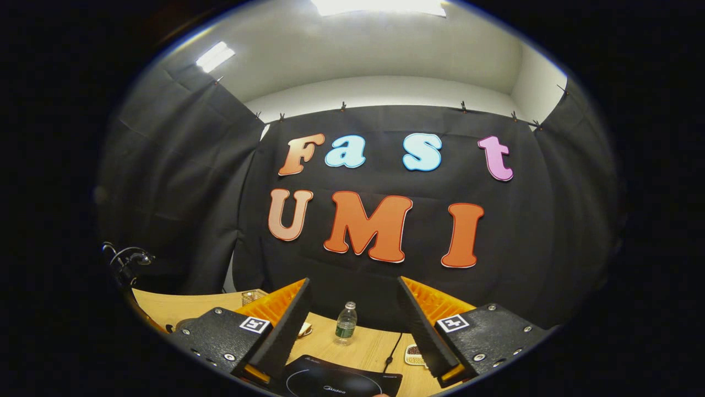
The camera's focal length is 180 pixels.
Q: Between point x=347, y=160 and point x=293, y=124, what's closest to the camera?
A: Point x=347, y=160
Q: I'd like to know which is nearer the camera: point x=413, y=116 or the green label. Don't guess: give 'not visible' if it isn't shown.
A: The green label
Q: From the camera, how far is point x=293, y=183?
A: 90.7 cm
